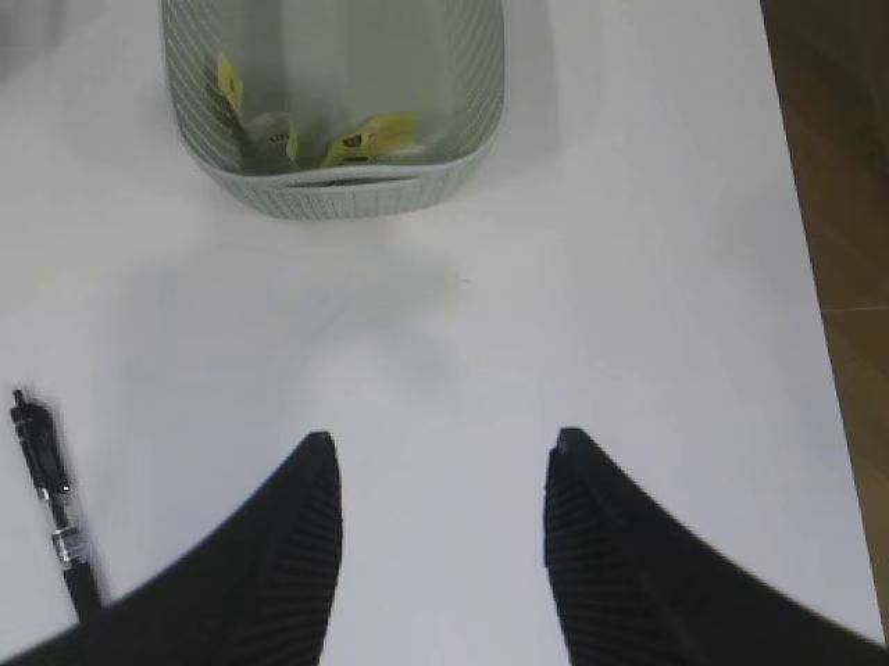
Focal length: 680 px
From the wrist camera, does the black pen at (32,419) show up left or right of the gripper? That's left.
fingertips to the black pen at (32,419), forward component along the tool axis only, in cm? I'd say 19.5 centimetres.
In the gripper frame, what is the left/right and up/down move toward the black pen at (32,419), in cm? It's 20.0 centimetres left and 12.0 centimetres down.
